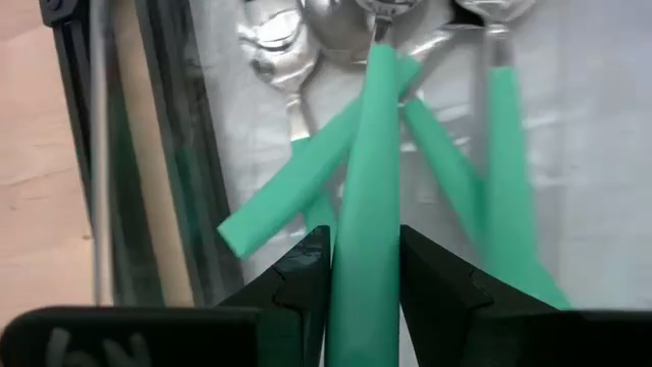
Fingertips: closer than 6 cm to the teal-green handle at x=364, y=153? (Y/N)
Y
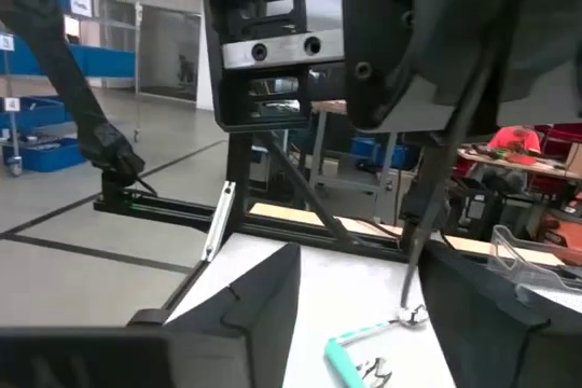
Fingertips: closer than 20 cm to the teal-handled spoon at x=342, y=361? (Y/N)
N
